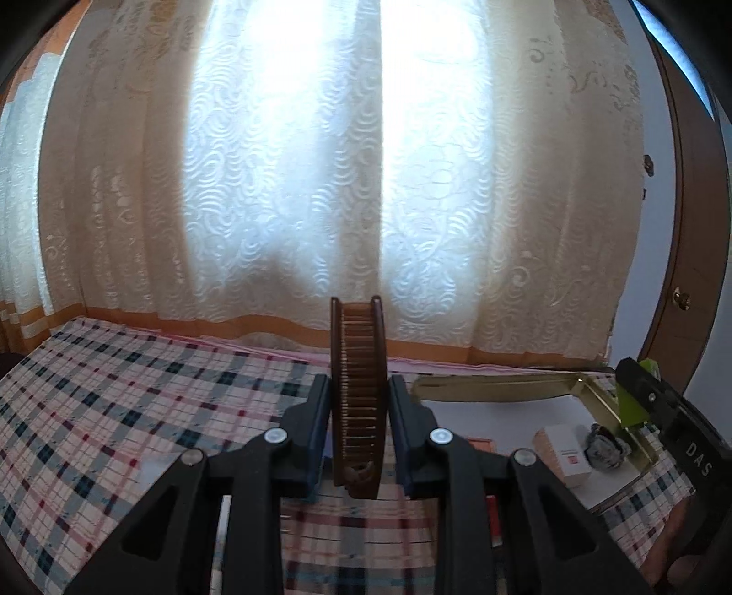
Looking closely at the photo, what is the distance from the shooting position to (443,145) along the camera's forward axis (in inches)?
10.59

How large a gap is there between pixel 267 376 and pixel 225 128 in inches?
12.67

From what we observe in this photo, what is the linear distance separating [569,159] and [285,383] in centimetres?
49.0

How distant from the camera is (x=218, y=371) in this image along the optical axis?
32.7cm

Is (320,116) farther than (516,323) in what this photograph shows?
No

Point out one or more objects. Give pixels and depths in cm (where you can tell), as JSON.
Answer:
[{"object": "white box", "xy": [564, 455], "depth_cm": 19.8}, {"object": "checked bedcover", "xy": [114, 403]}, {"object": "brown wooden comb", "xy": [359, 393], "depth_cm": 11.2}, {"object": "crumpled dark wrapper", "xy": [606, 445]}]

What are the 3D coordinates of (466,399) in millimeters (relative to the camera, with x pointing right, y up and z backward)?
(129, -102, -304)

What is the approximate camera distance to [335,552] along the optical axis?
0.148 metres

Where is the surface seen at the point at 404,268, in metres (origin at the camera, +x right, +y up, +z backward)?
(0.059, 0.056, -0.346)

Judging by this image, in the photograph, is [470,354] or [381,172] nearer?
[381,172]

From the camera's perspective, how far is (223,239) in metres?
0.332

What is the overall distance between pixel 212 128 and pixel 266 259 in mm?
200

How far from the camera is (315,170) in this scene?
297mm

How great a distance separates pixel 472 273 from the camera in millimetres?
337

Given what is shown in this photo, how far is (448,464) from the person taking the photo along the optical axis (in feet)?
0.213

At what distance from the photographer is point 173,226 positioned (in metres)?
0.304

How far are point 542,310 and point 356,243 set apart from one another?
0.987 feet
